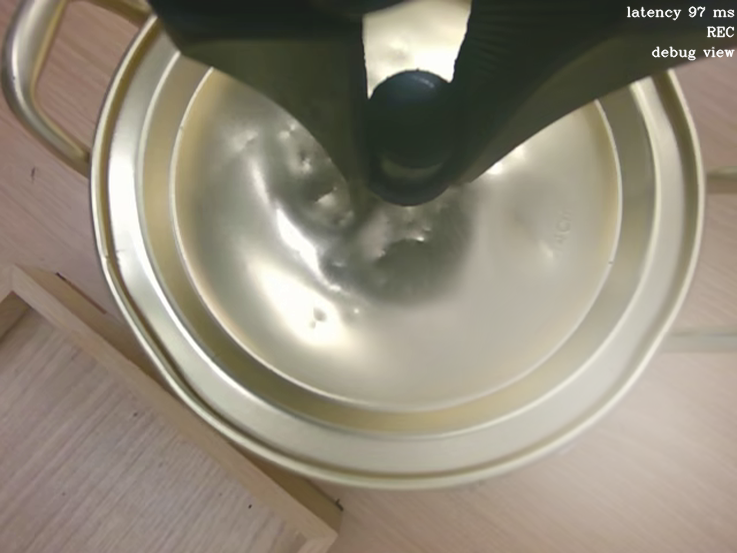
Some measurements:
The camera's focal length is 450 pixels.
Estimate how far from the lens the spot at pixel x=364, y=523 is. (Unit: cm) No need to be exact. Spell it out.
eighteen centimetres
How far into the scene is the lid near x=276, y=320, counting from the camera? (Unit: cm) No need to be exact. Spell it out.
twelve centimetres
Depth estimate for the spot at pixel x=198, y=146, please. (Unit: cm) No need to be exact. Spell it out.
thirteen centimetres
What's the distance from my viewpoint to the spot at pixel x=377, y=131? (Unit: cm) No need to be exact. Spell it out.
ten centimetres
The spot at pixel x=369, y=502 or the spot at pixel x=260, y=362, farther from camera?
the spot at pixel x=369, y=502
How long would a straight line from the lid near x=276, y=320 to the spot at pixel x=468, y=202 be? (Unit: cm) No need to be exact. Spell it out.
six centimetres
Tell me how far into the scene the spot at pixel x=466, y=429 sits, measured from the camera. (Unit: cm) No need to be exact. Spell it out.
twelve centimetres
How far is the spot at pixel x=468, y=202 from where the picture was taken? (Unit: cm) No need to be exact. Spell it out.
thirteen centimetres
